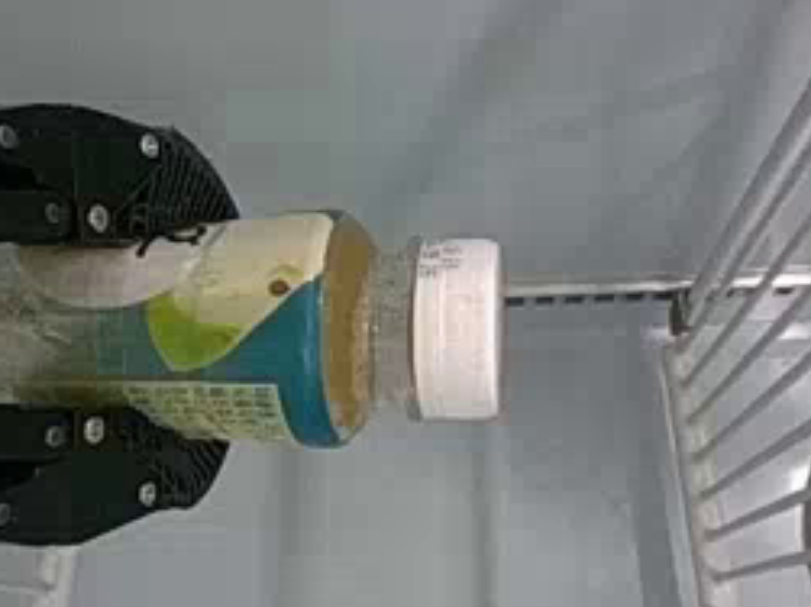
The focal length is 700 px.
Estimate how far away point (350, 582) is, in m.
0.321
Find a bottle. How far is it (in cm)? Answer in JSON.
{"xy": [256, 330], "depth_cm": 14.2}
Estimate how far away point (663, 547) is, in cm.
32.6
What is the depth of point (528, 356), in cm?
35.2
